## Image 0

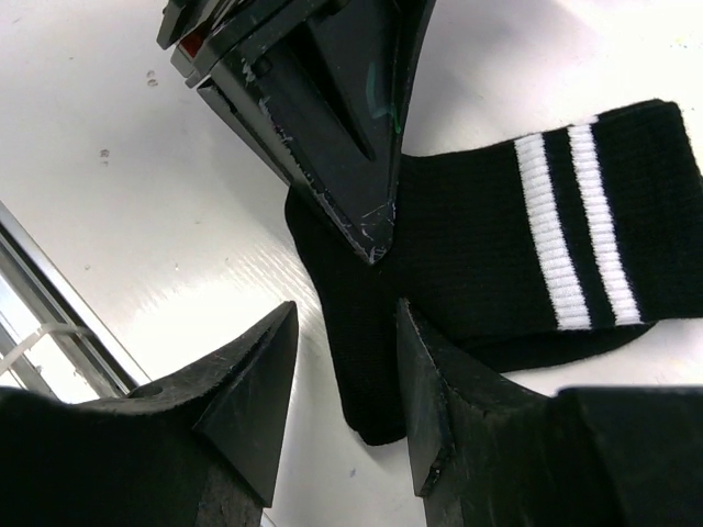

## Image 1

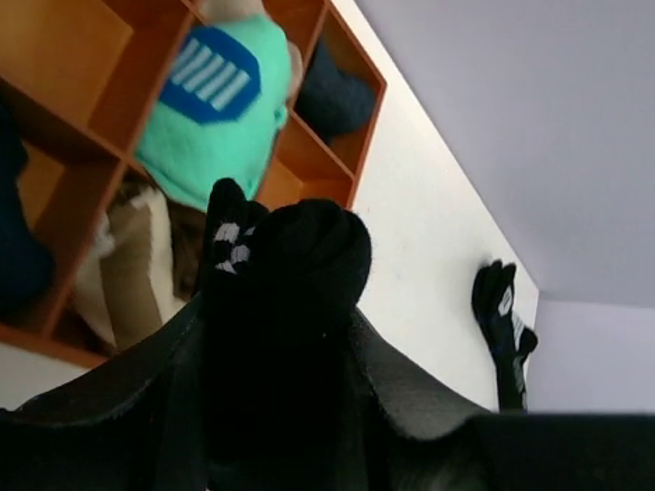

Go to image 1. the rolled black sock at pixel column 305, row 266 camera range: 12.5 centimetres
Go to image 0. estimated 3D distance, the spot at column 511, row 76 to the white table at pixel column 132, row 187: 17.0 centimetres
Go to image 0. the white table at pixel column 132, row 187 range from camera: 18.2 centimetres
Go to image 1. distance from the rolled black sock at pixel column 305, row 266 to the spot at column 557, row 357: 96.6 centimetres
